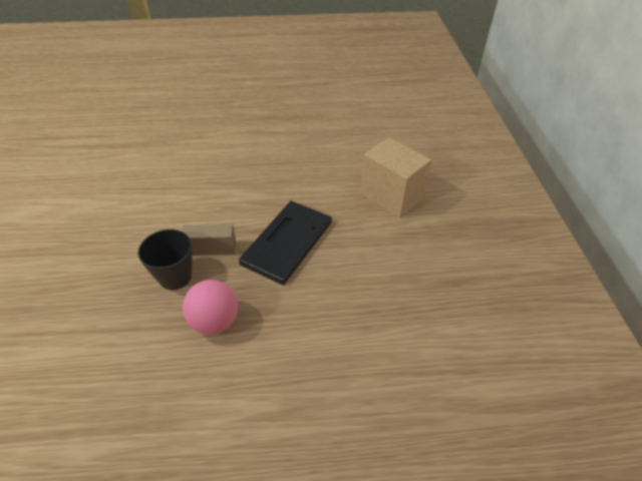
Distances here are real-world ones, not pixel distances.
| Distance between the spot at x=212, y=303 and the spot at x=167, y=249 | 0.121 m |
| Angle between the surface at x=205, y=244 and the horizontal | 90° |
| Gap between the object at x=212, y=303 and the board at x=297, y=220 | 0.051 m |
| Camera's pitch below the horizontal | 48° |
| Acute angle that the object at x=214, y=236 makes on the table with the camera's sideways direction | 2° |
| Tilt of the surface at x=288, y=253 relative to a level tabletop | 0° |
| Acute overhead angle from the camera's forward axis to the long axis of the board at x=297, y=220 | 29° |
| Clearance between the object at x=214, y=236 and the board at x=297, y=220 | 0.015 m |
